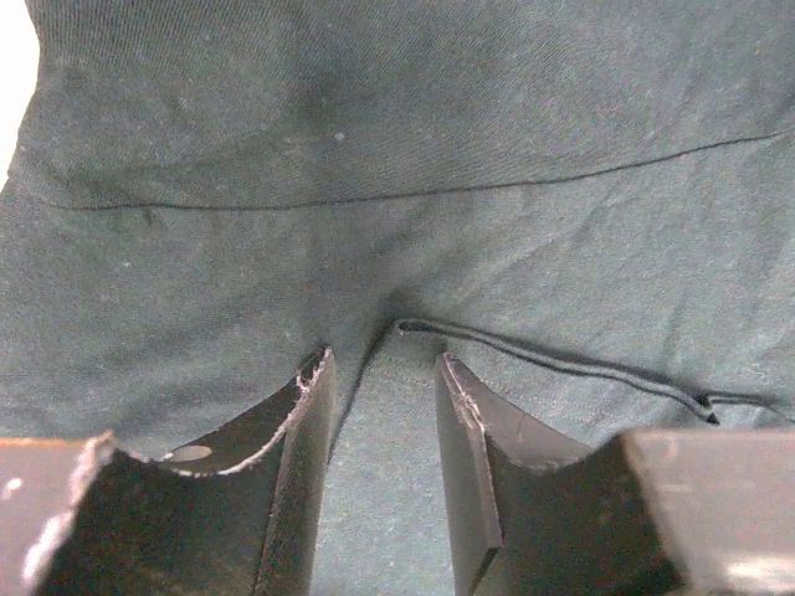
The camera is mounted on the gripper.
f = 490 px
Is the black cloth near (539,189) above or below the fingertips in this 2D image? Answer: above
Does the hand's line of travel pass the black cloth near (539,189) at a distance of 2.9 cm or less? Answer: no
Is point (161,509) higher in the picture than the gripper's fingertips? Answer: no
